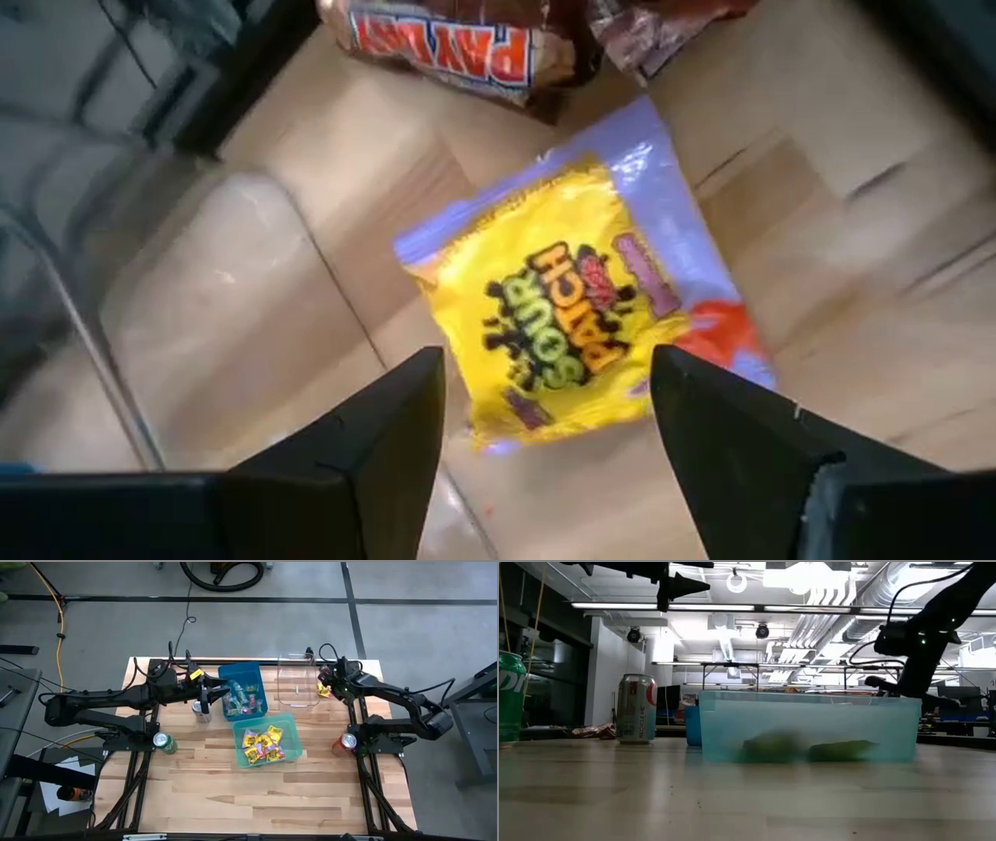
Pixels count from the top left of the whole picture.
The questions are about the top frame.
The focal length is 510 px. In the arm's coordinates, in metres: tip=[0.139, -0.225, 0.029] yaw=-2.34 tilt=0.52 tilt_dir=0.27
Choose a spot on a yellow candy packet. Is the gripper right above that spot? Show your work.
Yellow candy packet: pixel (568, 317)
Spot straight below the gripper: (600, 335)
Offset right in the picture ≈ -0.009 m
Offset up in the picture ≈ 0.005 m
Picture right, in the arm's axes = (cos(yaw), sin(yaw)) = (cos(-2.34), sin(-2.34)) = (-0.696, -0.718)
Picture up, in the arm's axes = (-sin(yaw), cos(yaw)) = (0.718, -0.696)
Move = offset right · picture right + offset up · picture up = -0.009 · (-0.696, -0.718) + 0.005 · (0.718, -0.696) = (0.010, 0.003) m
Target = tip + move = (0.139, -0.225) + (0.010, 0.003) = (0.149, -0.222) m
Distance to move = √(0.010² + 0.003²) = 0.010 m
Lined up (within 0.02 m)? 0.010 < 0.02, so yes
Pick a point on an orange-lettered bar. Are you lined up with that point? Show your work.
Orange-lettered bar: pixel (444, 40)
Spot straight below the gripper: (600, 335)
Offset right in the picture ≈ -0.038 m
Offset up in the picture ≈ 0.078 m
Picture right, in the arm's axes = (cos(yaw), sin(yaw)) = (cos(-2.34), sin(-2.34)) = (-0.696, -0.718)
Picture up, in the arm's axes = (-sin(yaw), cos(yaw)) = (0.718, -0.696)
Move = offset right · picture right + offset up · picture up = -0.038 · (-0.696, -0.718) + 0.078 · (0.718, -0.696) = (0.082, -0.027) m
Target = tip + move = (0.139, -0.225) + (0.082, -0.027) = (0.221, -0.252) m
Distance to move = √(0.082² + (-0.027)²) = 0.086 m
Lined up (within 0.02 m)? 0.086 ≥ 0.02, so no
